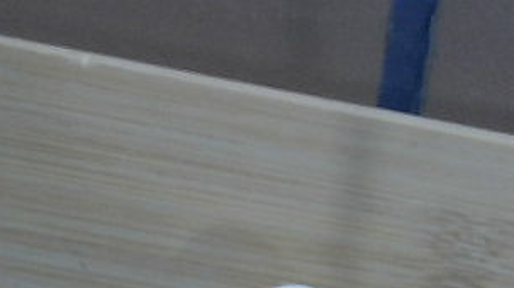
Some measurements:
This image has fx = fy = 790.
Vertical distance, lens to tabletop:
163 mm
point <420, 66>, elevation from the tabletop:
0 mm
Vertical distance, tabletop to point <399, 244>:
15 mm
